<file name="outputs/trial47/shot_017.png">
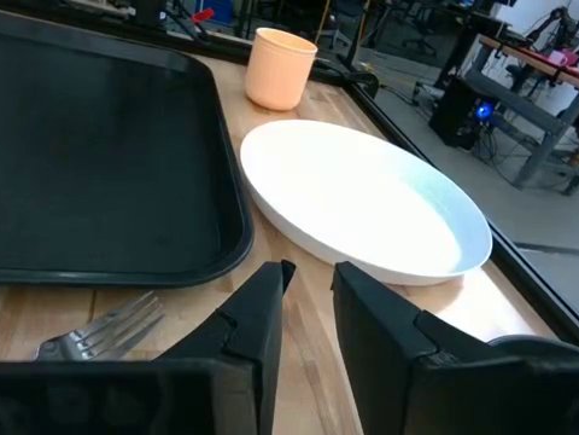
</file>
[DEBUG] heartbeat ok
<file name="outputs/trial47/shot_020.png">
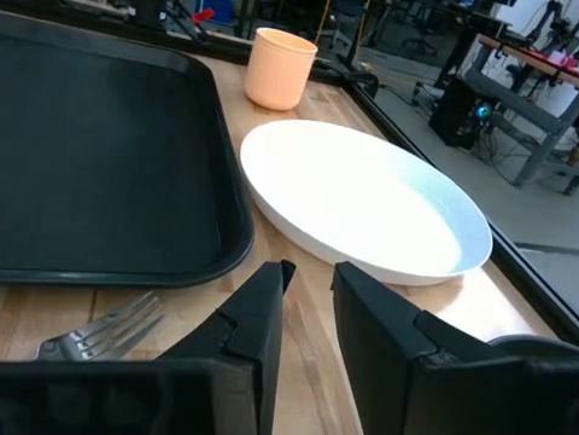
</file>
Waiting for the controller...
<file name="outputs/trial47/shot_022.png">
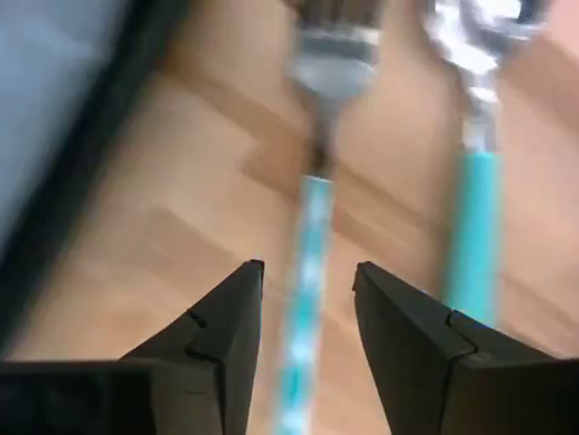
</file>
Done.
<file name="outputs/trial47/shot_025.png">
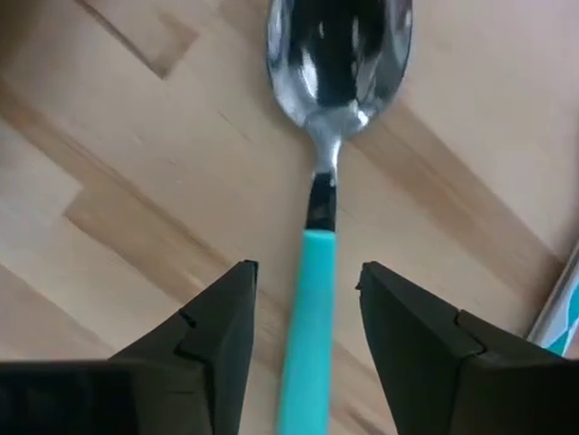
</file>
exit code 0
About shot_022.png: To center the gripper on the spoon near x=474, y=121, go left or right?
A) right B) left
A)
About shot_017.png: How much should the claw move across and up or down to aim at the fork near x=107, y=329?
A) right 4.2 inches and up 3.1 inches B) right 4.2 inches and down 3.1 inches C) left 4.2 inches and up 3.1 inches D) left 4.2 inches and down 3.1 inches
D)
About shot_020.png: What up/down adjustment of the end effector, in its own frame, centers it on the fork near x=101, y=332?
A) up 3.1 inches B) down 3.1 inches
B)
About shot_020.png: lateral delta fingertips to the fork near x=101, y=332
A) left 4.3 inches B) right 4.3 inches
A)
